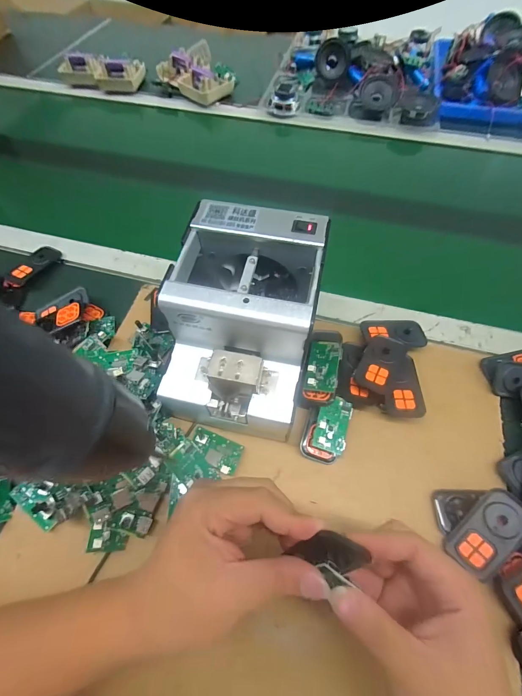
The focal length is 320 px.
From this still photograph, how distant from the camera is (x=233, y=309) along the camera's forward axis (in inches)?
9.56

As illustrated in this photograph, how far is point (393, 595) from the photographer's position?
0.718 ft

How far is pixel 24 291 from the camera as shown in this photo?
0.44 meters

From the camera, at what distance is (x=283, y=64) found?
0.74m

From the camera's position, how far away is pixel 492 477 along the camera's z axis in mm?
307

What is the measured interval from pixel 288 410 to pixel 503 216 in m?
0.73

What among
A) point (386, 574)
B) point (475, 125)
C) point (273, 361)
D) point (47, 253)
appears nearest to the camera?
point (386, 574)

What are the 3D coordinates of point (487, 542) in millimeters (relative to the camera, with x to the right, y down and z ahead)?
(195, 167, 273)

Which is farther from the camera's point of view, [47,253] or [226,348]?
[47,253]

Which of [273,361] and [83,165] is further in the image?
[83,165]

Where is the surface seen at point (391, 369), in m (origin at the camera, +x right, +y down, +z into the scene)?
(0.139, 0.023, 0.339)

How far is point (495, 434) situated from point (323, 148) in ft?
2.13

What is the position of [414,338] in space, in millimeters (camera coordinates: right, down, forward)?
(178, -11, 369)

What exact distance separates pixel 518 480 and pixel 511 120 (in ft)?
2.18

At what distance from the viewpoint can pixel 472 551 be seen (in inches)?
10.75

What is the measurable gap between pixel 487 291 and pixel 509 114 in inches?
14.66

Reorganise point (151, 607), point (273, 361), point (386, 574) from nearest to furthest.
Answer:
point (151, 607) < point (386, 574) < point (273, 361)

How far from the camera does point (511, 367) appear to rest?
34.9 cm

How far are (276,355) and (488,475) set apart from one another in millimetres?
238

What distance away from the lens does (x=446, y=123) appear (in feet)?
2.03

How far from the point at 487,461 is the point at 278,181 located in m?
0.67

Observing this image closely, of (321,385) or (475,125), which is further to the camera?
(475,125)

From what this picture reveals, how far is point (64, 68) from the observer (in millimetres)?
710
